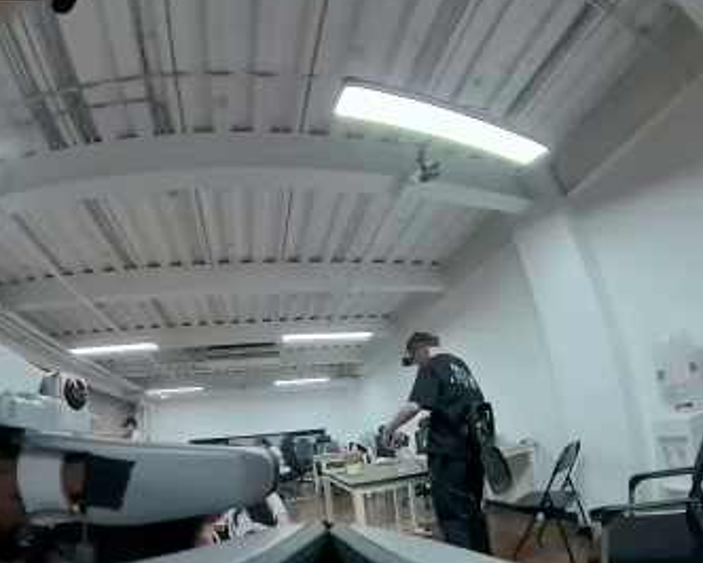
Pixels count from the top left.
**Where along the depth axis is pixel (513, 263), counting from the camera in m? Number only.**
2.83

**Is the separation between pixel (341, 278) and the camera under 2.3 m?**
no

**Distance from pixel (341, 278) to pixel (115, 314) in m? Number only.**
2.98

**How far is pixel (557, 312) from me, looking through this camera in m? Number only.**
2.20

